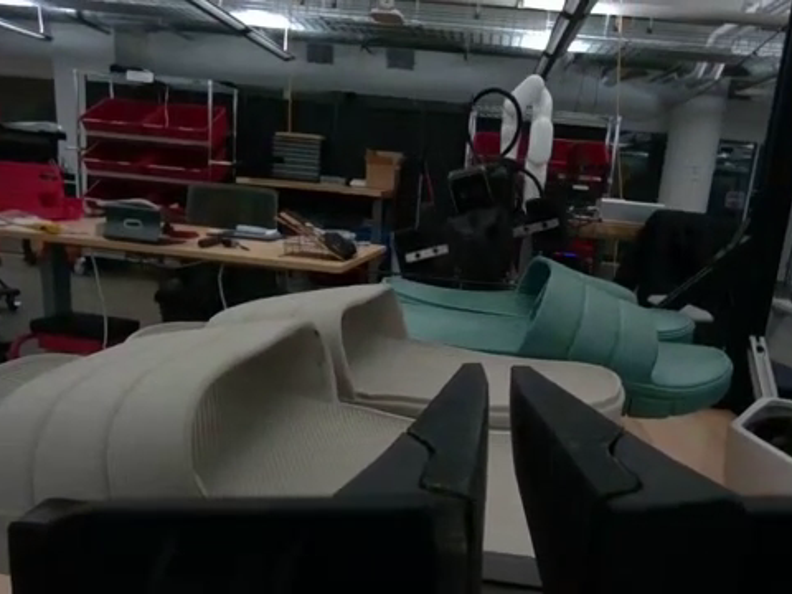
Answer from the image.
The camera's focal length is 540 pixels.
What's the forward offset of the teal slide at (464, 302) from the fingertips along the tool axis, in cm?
33.2 cm
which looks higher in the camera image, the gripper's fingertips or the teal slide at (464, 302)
the teal slide at (464, 302)
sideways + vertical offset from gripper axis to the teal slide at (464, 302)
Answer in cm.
right 0.1 cm / down 10.1 cm
